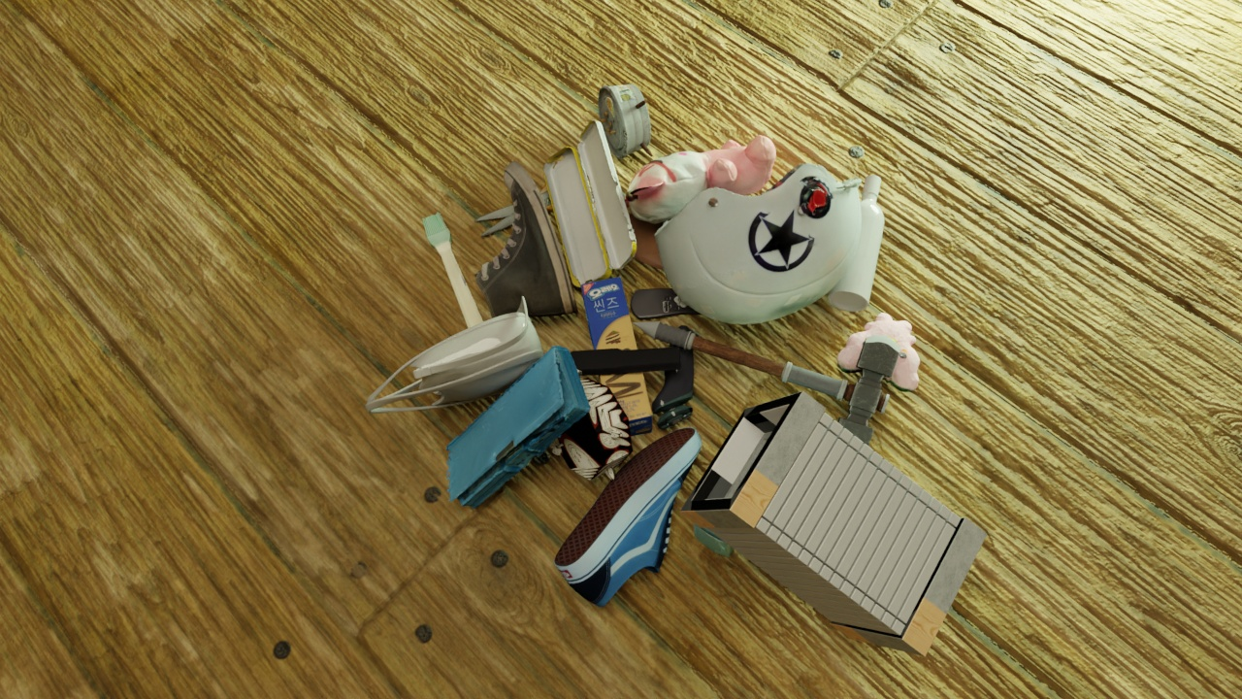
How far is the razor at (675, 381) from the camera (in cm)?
113.5
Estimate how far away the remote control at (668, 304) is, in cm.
119.6
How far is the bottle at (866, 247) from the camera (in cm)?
118.5
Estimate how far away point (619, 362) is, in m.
1.093
